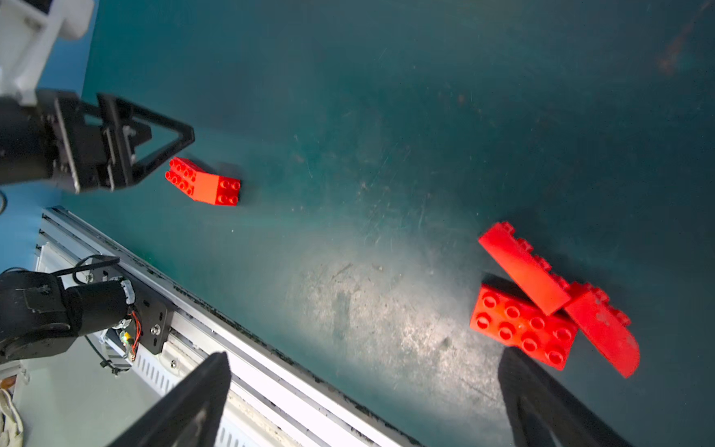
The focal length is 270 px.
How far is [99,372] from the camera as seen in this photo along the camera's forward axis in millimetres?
430

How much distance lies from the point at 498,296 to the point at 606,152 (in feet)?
0.417

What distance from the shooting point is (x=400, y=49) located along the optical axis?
10.24 inches

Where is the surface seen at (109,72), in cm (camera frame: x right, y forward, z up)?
(-41.5, 44.1, 23.6)

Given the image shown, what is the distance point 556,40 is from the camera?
214 millimetres

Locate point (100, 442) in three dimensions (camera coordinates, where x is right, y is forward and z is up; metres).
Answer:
(-0.393, 0.426, -0.314)

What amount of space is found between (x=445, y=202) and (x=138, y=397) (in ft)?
1.597

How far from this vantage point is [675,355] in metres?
0.191

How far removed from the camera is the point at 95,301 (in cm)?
34.2

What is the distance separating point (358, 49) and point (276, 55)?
0.106m

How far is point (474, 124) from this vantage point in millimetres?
236

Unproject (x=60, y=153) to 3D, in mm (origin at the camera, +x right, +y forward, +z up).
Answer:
(-209, 186, 46)

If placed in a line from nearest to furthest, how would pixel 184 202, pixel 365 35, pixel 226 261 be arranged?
pixel 365 35 < pixel 226 261 < pixel 184 202

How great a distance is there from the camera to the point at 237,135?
33.4cm

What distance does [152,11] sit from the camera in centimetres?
40.1

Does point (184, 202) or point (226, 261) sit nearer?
point (226, 261)

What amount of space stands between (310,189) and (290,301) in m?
0.117

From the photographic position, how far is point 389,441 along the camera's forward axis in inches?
10.20

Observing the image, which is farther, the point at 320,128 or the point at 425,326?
the point at 320,128

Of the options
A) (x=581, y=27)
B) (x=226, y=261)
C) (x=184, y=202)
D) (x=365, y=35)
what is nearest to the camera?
(x=581, y=27)

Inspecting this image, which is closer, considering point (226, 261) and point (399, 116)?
point (399, 116)

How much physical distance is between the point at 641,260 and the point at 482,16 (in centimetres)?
21.7

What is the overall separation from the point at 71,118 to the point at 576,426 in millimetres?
289
